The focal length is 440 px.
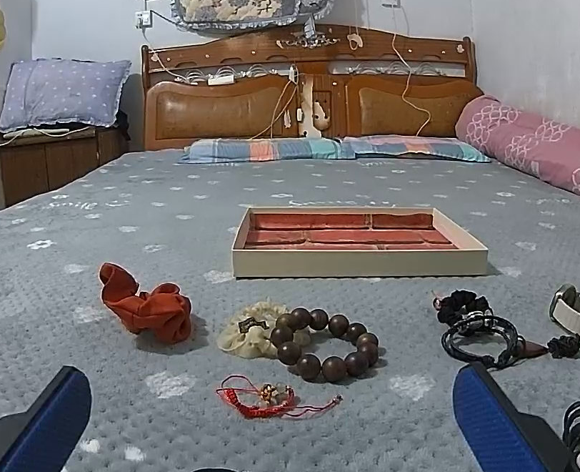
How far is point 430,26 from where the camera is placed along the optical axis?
7.145 feet

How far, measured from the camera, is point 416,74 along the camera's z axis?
86.25 inches

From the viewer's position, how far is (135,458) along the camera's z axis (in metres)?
0.233

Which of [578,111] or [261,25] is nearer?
[578,111]

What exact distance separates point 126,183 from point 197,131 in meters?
0.920

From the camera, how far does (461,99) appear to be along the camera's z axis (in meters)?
2.105

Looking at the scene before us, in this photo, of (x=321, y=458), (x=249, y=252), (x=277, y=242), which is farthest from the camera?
(x=277, y=242)

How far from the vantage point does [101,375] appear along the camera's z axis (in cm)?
32.2

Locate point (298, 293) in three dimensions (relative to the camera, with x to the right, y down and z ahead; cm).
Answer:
(0.9, 6.5, 49.7)

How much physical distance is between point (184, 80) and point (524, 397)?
2234mm

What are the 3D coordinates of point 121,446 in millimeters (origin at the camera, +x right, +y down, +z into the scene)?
(-106, 133, 242)

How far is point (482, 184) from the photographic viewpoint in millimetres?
1265

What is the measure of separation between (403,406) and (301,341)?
120 millimetres

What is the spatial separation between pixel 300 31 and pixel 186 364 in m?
2.153

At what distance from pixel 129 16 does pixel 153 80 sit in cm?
42.6

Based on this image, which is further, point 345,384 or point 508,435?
point 345,384

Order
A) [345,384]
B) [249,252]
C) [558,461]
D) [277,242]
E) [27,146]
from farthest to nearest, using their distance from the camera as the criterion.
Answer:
[27,146], [277,242], [249,252], [345,384], [558,461]

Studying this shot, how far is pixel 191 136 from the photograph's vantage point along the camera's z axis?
2.105 m

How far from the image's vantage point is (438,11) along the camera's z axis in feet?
7.064

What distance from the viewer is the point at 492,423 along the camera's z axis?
9.0cm

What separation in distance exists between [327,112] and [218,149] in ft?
2.190

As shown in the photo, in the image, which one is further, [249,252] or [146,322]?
[249,252]

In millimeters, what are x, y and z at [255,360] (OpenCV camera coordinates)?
(-29, 105, 365)
